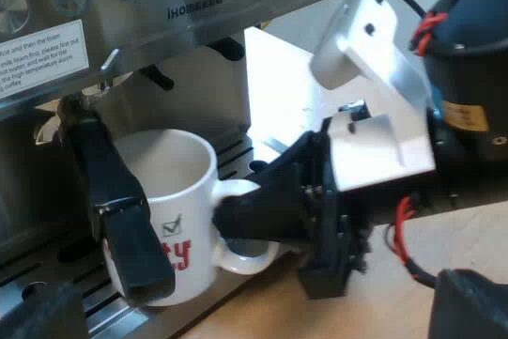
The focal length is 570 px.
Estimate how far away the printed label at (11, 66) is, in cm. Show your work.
Actual size ≈ 2.4 cm
Edges: (4, 42), (20, 92)
Apparent size = sqrt((20 - 4)^2 + (92 - 42)^2) = 52 px
Depth = focal length * actual size / apparent size = 570 * 2.4 / 52 = 26.3 cm
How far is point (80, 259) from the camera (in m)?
0.421
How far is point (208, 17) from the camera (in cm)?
32.2
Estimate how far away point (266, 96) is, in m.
0.734
